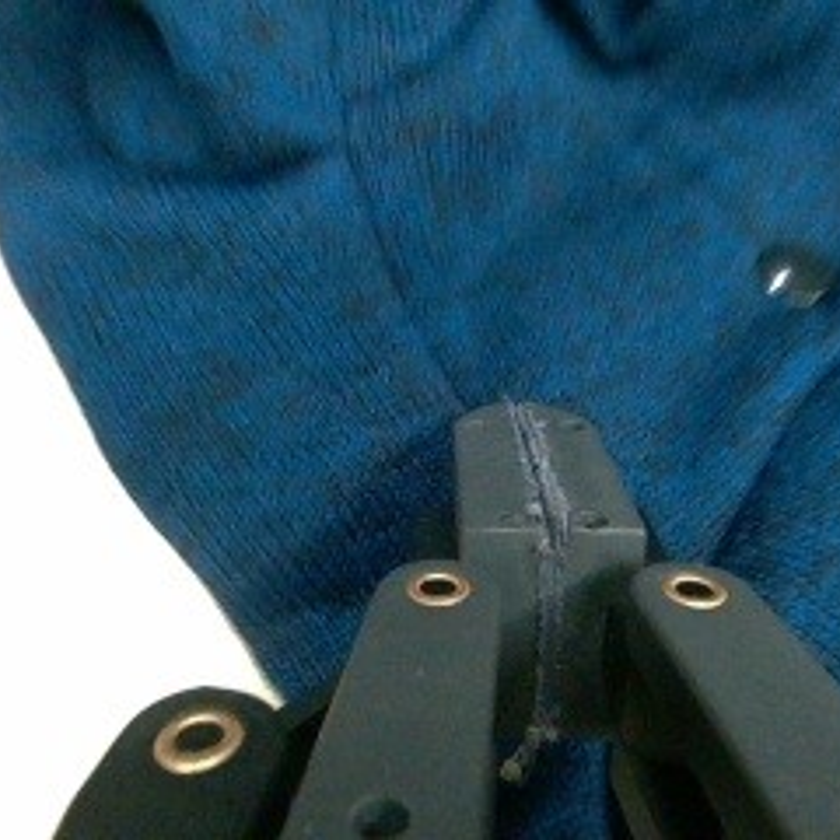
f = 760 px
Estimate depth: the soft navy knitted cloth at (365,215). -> about 121 millimetres
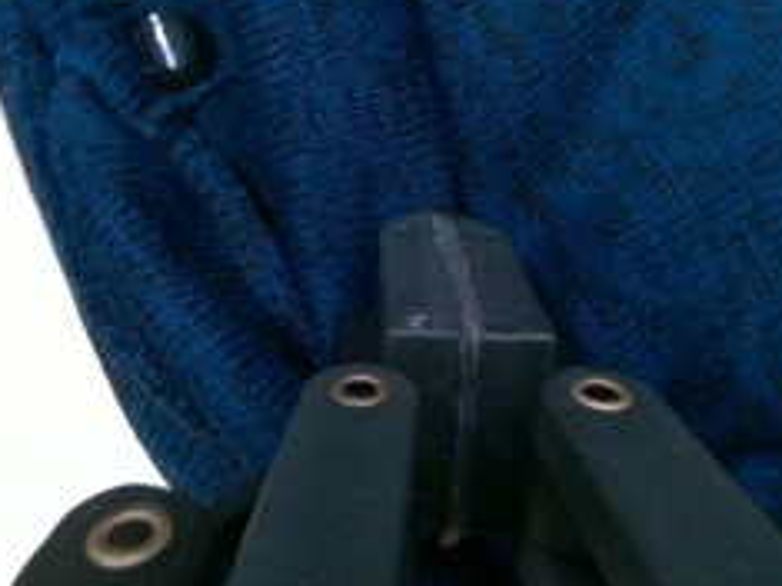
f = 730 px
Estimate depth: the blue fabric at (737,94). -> about 102 millimetres
